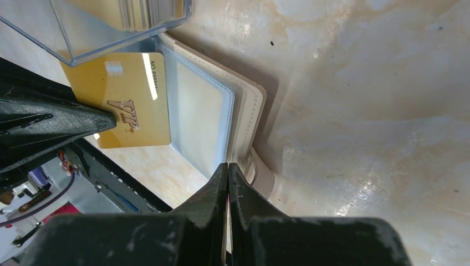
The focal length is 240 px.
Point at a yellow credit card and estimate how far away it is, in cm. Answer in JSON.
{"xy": [118, 84], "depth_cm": 14.5}
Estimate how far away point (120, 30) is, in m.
0.10
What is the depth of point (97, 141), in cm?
17.6
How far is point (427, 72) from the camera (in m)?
0.08
